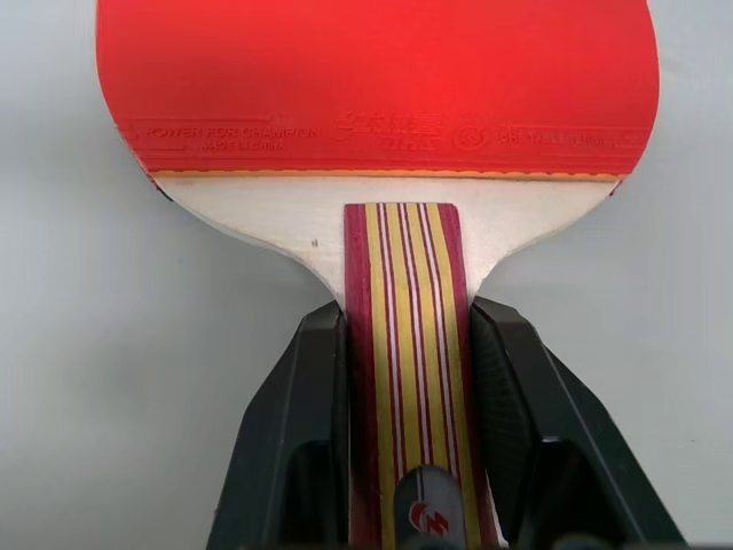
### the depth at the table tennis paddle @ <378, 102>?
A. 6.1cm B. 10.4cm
B

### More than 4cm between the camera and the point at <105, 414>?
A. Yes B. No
A

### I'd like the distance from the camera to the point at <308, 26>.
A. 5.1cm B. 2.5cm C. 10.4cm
C

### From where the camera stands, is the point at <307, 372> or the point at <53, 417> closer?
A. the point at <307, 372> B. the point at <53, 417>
A

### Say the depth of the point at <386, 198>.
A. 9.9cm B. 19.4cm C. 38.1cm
A

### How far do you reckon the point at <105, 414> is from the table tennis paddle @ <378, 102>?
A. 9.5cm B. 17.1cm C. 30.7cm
A

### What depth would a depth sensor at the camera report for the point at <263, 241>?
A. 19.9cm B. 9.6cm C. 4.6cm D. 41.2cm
B

